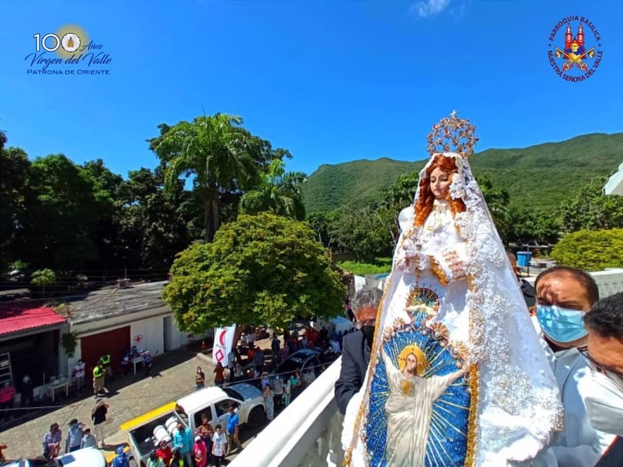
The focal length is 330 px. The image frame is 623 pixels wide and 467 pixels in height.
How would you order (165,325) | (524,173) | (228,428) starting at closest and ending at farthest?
(228,428) < (165,325) < (524,173)

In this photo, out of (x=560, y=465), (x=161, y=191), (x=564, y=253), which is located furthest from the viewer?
(x=161, y=191)

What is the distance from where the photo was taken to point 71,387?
11.4m

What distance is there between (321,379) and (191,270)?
31.8 ft

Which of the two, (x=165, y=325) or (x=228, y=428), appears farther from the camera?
(x=165, y=325)

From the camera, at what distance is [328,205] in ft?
261

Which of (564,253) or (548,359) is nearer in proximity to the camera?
(548,359)

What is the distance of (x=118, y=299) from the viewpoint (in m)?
14.4

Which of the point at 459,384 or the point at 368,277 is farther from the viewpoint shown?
the point at 368,277

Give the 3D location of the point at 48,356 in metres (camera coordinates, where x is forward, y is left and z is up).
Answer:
(11.87, 9.44, -4.41)

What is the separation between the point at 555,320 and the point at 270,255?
9.13 m

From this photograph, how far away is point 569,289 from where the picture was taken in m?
1.88

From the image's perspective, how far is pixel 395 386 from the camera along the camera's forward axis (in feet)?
5.35

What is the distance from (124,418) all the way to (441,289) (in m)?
11.2

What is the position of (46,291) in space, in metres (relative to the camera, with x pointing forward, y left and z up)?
(14.78, 11.82, -2.61)

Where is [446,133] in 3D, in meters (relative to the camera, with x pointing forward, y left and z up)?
(2.04, -0.83, 0.61)

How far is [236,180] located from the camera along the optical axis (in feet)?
57.2

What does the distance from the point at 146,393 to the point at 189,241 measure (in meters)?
13.9

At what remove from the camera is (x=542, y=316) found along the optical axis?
1.90 metres

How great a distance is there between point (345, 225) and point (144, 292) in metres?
24.0

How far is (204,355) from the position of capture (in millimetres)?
14188

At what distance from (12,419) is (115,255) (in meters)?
14.8

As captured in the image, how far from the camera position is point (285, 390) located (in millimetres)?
9680
